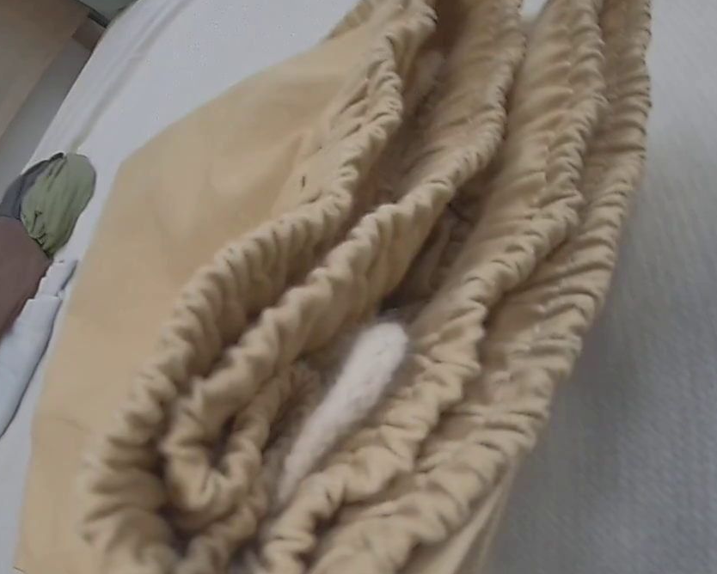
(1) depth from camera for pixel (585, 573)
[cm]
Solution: Roughly 7.3cm
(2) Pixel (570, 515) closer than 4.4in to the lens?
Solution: Yes
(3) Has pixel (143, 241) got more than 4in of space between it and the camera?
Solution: Yes
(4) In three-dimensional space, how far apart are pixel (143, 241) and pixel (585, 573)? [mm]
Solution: Roughly 188mm
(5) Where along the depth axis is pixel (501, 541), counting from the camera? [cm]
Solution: Roughly 8.5cm
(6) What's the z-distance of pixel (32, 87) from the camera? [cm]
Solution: Roughly 88.0cm
